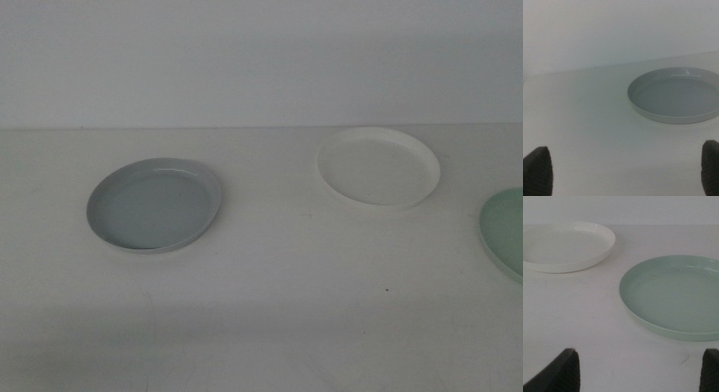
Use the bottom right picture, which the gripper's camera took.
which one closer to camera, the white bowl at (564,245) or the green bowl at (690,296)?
The green bowl.
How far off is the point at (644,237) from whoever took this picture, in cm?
Approx. 56.7 centimeters.
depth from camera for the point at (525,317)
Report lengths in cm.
Approx. 37.3 centimeters.
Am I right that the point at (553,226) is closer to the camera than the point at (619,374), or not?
No.
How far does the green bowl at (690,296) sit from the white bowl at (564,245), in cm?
Approx. 26.8 centimeters.
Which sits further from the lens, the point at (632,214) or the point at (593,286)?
The point at (632,214).
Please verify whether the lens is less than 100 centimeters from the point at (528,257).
Yes.
